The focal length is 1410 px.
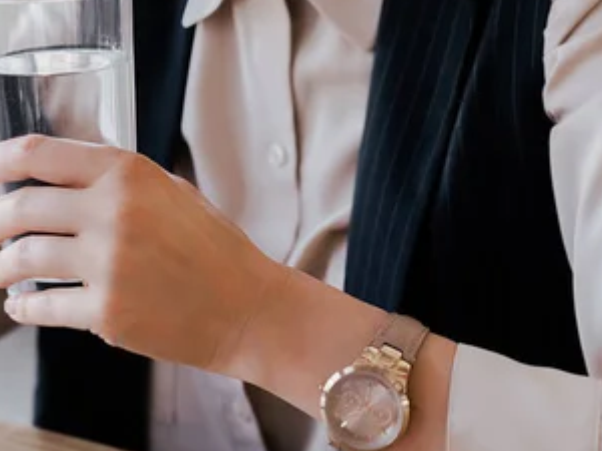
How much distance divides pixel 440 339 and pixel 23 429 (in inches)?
14.2

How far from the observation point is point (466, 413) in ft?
2.93

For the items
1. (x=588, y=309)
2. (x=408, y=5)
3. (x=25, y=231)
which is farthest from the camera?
(x=408, y=5)

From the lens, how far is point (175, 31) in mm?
1333

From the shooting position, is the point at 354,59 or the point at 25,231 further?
the point at 354,59

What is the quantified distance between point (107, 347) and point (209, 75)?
0.28 meters

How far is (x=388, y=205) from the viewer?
46.1 inches

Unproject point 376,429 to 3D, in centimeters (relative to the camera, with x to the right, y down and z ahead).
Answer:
(5, 13, 89)

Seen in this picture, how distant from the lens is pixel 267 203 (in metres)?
1.29

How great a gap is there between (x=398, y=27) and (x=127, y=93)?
0.37 metres

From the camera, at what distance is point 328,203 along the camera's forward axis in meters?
1.26

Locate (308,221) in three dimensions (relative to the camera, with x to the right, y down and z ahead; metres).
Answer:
(0.01, 0.00, 1.27)

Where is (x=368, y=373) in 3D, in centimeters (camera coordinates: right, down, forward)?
(4, 9, 88)

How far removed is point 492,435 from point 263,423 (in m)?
0.46

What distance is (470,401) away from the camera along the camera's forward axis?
2.94ft

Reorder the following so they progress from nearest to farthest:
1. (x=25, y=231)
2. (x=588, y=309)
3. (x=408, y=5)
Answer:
1. (x=25, y=231)
2. (x=588, y=309)
3. (x=408, y=5)

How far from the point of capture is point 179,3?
4.40 ft

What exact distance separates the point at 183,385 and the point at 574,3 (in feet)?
1.73

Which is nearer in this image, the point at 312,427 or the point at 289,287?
the point at 289,287

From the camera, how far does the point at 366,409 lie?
89 centimetres

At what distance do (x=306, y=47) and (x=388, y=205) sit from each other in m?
0.19

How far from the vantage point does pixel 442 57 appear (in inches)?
45.6

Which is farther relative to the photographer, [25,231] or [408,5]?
[408,5]
